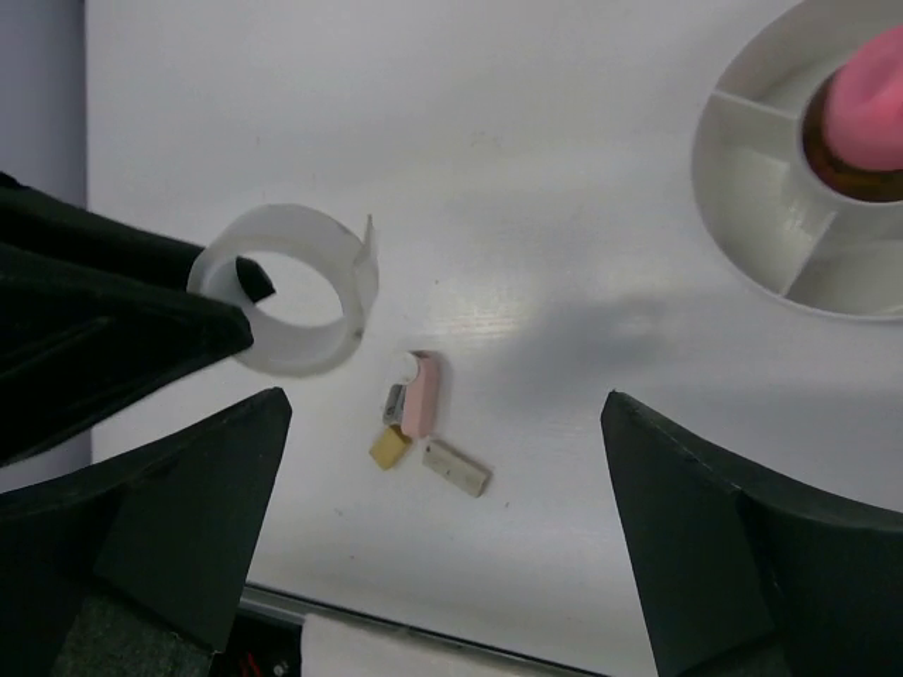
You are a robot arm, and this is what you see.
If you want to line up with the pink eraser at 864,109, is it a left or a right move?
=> right
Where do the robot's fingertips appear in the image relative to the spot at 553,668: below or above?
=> above
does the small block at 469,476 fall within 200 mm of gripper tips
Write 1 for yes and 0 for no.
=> 0
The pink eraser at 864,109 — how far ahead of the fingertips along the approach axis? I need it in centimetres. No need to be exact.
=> 10 cm
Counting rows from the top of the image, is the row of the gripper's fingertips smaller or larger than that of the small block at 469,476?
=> smaller
